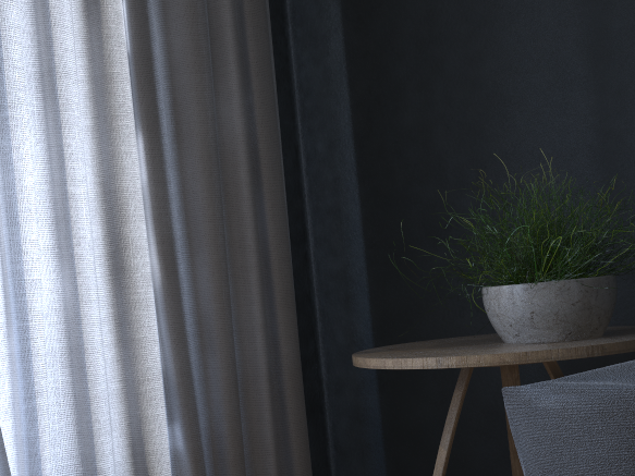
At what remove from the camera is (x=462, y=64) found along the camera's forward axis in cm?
240

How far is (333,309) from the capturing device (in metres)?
2.69

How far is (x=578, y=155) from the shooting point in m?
2.20

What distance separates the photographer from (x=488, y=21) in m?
2.35

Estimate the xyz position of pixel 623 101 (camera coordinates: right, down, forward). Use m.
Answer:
(0.64, -0.28, 2.13)

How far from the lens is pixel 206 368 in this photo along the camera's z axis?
7.15 ft

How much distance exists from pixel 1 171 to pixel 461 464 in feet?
4.37

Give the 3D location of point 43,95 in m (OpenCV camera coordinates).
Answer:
(-0.55, -0.29, 1.93)

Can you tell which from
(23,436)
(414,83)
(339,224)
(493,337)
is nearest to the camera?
(23,436)

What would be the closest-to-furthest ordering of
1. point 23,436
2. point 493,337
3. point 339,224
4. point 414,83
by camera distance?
point 23,436, point 493,337, point 414,83, point 339,224

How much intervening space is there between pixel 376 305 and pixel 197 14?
89 centimetres

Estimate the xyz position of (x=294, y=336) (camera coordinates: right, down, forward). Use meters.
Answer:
(-0.06, 0.24, 2.34)

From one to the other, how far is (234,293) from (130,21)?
2.15ft

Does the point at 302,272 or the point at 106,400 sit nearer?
the point at 106,400

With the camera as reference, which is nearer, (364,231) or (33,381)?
(33,381)

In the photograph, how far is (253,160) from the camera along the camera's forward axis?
2368 millimetres

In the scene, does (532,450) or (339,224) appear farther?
(339,224)

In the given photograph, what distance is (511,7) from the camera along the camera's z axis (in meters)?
2.31

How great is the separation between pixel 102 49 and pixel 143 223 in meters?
0.37

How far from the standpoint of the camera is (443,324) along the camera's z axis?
2444mm

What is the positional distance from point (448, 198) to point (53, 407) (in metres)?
1.10

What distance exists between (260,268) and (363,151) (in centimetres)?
52

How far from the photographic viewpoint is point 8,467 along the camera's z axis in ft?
5.75
